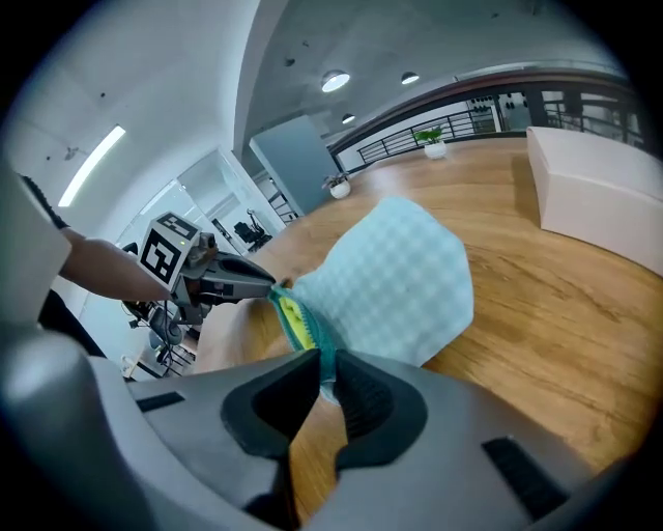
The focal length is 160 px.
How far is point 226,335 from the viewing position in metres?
0.23

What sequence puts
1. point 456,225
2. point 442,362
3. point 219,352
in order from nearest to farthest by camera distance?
point 442,362 < point 456,225 < point 219,352

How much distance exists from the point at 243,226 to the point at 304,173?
485.2 cm

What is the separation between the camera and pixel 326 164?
53.1 centimetres

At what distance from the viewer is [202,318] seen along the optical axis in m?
0.21

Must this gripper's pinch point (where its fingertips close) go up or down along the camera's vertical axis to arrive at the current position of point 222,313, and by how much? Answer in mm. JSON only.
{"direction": "down", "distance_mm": 44}

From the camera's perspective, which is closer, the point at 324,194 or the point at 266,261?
the point at 266,261

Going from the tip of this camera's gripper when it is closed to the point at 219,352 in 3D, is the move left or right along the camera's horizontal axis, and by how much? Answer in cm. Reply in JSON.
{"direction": "left", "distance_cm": 17.3}

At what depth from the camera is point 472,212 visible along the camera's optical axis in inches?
5.48

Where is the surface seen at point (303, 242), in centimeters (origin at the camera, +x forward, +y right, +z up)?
(34.2, -6.5, 6.5)

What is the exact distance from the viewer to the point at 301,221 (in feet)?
1.65

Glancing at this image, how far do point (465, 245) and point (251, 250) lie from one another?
5.25 metres

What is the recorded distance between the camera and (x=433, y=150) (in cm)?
31.4

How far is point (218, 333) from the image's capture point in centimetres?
24.9

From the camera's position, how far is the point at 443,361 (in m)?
0.07

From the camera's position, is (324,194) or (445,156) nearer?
(445,156)

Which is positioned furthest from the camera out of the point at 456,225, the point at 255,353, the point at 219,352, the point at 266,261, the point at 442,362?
the point at 266,261

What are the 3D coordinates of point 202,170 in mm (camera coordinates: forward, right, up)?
(2286, -2603, 2025)

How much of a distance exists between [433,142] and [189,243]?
0.56 m

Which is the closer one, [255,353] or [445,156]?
[255,353]

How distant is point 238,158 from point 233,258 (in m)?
3.56

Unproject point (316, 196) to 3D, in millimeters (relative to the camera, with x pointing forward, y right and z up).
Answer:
(548, -57, 278)

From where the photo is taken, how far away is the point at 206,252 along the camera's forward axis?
193 millimetres

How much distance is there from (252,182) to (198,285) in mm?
3079

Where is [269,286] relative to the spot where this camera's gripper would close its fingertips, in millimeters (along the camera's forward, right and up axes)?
(118, -86, 30)

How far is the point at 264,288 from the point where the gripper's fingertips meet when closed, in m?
0.15

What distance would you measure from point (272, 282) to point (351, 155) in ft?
24.09
